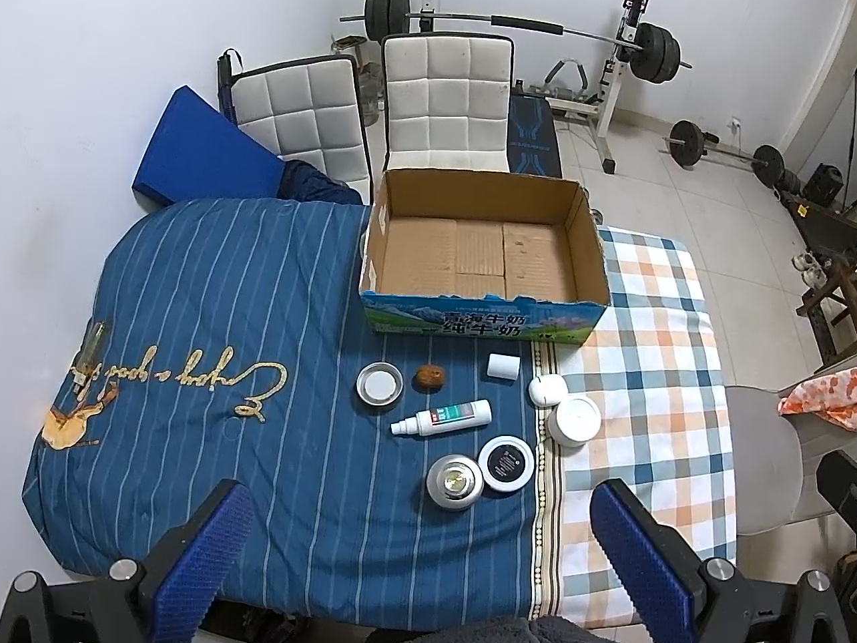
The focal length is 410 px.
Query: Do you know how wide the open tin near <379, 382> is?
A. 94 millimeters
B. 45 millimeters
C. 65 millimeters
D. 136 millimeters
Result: C.
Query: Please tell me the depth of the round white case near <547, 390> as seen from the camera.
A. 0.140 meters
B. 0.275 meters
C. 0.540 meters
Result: C.
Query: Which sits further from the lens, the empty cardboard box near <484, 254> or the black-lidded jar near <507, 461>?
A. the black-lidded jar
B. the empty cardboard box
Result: B.
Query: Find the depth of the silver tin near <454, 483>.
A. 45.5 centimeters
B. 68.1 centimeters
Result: A.
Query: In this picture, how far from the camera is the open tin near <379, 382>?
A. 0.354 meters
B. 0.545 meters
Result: B.
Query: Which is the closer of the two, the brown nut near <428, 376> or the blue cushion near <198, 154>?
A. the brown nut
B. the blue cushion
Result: A.
